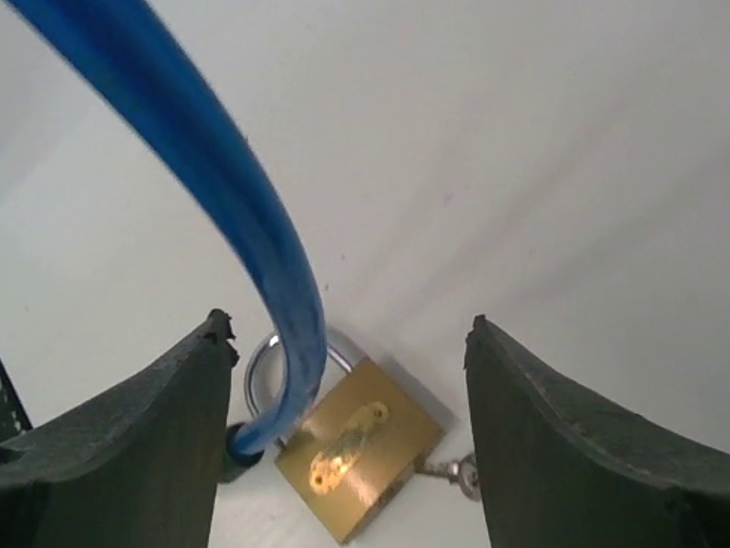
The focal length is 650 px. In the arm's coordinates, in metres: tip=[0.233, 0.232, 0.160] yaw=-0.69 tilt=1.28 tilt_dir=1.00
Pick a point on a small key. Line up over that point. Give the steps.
Small key: pixel (456, 471)
Going straight down, the gripper lands at: (350, 331)
Error right in the image ≈ -0.013 m, after correcting for the viewing angle (in raw pixels, the point is right of the landing spot)
Error up in the image ≈ -0.024 m
Image right, in the arm's axes = (cos(yaw), sin(yaw)) = (cos(-0.69), sin(-0.69)) = (0.771, -0.637)
Image up, in the arm's axes = (-sin(yaw), cos(yaw)) = (0.637, 0.771)
Move = error right * image right + error up * image up = -0.013 * (0.771, -0.637) + (-0.024) * (0.637, 0.771) = (-0.025, -0.010) m
Goal = tip + move = (0.233, 0.232) + (-0.025, -0.010) = (0.208, 0.222) m
Length of the move = sqrt((-0.025)^2 + (-0.010)^2) = 0.027 m
Lined up before moving (within 0.02 m)? 0.027 >= 0.02, so no
